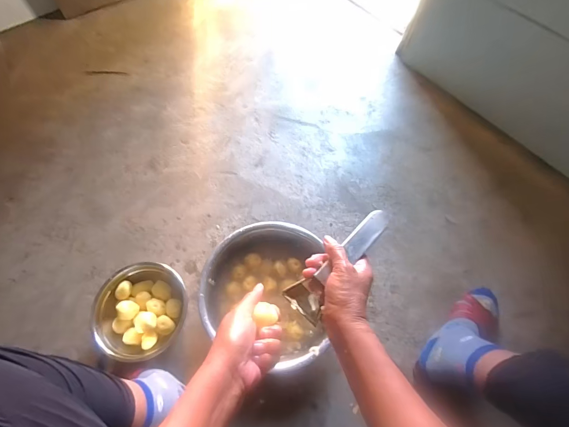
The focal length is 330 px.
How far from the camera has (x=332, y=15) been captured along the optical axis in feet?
3.85

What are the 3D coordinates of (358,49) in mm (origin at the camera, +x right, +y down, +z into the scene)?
(245, -549, 1107)

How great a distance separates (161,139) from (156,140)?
1.5cm

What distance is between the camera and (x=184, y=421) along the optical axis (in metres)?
0.30

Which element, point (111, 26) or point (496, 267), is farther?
point (111, 26)

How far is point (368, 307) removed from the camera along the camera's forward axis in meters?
0.73

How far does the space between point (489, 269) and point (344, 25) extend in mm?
907

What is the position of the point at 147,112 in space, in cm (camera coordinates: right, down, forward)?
(-41.2, -30.2, 95.0)

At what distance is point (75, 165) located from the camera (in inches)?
33.86

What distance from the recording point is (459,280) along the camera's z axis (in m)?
0.75

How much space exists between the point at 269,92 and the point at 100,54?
593 millimetres

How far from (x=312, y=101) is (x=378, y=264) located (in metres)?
0.53

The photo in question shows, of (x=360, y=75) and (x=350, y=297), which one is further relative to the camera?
(x=360, y=75)

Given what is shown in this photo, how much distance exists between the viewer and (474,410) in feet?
1.72

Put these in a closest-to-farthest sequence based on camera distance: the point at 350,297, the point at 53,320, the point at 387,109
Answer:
the point at 350,297 < the point at 53,320 < the point at 387,109

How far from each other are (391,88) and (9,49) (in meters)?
1.26

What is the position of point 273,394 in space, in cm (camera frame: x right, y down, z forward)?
(-2.3, 35.2, 63.3)

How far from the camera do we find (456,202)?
0.84m

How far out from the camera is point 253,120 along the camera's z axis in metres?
0.95

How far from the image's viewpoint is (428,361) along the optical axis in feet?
2.03

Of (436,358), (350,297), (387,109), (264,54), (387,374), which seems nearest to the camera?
(387,374)

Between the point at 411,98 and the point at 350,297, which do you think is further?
the point at 411,98

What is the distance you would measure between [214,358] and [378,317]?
1.576 feet
